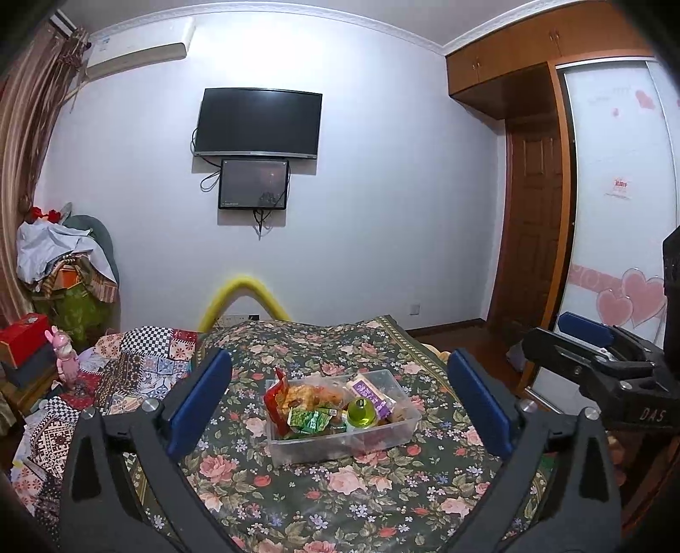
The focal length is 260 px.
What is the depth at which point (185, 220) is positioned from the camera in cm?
132.0

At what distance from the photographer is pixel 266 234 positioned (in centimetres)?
150.6

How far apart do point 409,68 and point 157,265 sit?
7.340 feet

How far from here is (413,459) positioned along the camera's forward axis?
0.351 m

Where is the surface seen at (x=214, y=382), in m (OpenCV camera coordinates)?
(-0.054, 0.046, 0.096)

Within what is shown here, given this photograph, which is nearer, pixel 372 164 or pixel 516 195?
pixel 372 164

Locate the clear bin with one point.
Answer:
(340, 446)

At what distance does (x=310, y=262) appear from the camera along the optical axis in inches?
64.51

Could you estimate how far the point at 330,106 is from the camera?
1.414 meters

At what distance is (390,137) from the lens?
1.589 meters

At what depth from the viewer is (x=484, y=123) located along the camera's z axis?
5.943 feet

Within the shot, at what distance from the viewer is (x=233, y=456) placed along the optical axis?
341 mm

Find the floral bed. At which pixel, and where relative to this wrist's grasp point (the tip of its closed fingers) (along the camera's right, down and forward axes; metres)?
(361, 493), offset (0.030, 0.290, 0.156)

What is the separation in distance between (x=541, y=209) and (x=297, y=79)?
203.9 centimetres

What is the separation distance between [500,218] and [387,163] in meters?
1.228

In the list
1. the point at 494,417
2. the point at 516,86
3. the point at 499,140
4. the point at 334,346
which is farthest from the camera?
the point at 499,140

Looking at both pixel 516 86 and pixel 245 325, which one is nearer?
pixel 245 325

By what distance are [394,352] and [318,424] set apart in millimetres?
436

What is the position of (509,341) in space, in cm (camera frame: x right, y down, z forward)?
(151.1, 59.7, 193.3)
